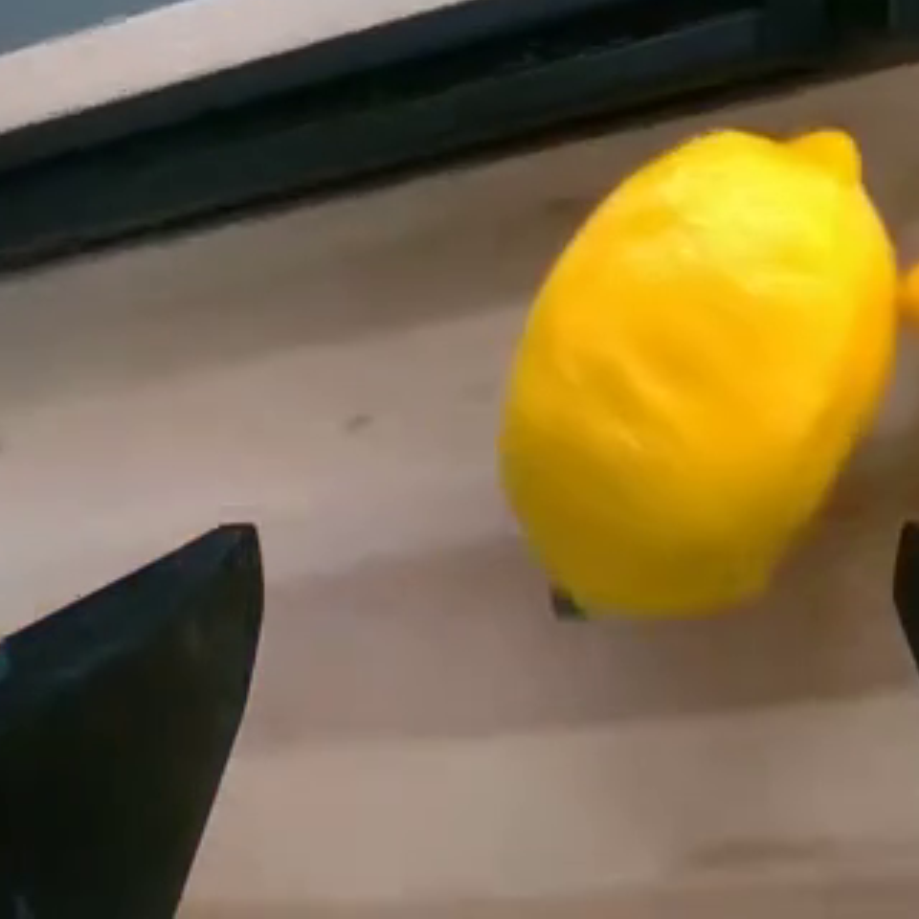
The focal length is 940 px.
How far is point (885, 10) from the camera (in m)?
0.131
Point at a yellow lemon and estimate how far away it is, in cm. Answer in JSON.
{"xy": [702, 363], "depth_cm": 11.2}
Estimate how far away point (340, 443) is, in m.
0.168
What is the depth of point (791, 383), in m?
0.111
